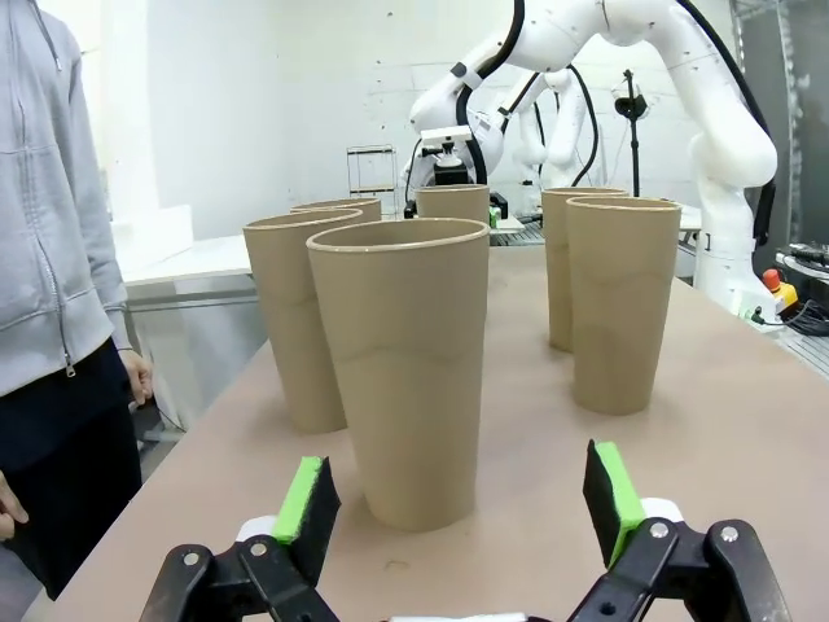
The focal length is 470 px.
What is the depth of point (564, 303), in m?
0.438
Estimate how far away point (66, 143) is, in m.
0.476
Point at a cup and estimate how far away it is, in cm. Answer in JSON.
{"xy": [402, 285], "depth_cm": 18.6}
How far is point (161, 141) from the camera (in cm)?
161.8
